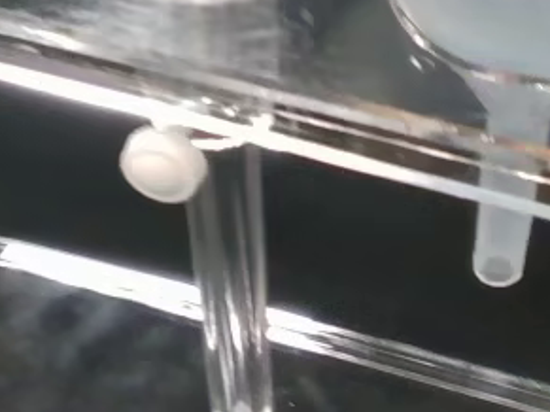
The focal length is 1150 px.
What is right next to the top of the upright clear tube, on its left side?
A small round white knob-like piece is next to it.
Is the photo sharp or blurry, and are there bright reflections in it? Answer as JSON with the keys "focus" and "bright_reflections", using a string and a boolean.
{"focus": "blurry", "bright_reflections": true}
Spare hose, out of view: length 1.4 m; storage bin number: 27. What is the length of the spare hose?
The spare hose is 1.4 m long.
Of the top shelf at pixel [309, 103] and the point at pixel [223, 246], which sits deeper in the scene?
The point at pixel [223, 246] is more distant.
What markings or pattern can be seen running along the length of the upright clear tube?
Pale lengthwise streaks run along the tube.
